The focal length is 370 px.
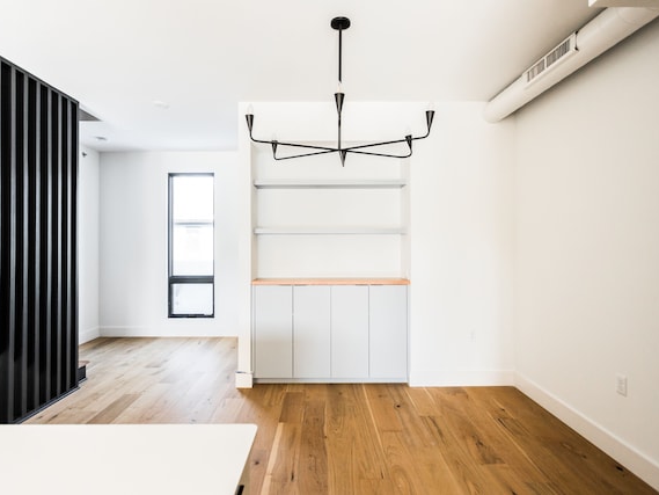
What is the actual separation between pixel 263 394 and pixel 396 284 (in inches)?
61.6

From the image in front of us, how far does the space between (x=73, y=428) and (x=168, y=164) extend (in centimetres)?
498

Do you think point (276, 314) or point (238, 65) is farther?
point (276, 314)

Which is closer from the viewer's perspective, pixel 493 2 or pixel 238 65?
pixel 493 2

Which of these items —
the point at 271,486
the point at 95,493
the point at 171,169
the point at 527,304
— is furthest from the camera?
the point at 171,169

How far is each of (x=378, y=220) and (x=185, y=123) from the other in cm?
234

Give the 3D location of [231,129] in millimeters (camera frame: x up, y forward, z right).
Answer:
(1352, 4224, -1122)

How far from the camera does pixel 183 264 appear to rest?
212 inches

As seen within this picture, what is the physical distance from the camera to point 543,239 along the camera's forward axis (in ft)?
9.79

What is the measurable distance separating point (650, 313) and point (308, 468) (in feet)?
6.88

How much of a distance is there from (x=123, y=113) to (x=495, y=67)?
345cm

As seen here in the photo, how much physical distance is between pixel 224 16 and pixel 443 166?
2.19 meters

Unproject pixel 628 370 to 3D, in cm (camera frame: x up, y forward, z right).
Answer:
(-72, 212, 176)

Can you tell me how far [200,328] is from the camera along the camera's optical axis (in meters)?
5.29

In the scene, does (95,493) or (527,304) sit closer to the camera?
(95,493)

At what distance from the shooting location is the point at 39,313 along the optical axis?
9.08 feet

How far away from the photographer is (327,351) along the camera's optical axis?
11.5 feet

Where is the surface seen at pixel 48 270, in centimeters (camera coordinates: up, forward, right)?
(-17, 279, -210)

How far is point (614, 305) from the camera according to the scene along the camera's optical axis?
2223mm

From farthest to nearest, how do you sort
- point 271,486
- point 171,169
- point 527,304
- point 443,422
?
point 171,169 > point 527,304 > point 443,422 > point 271,486

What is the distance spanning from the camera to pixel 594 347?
94.0 inches

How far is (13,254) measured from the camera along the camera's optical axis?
8.10 ft

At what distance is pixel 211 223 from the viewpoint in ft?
17.5
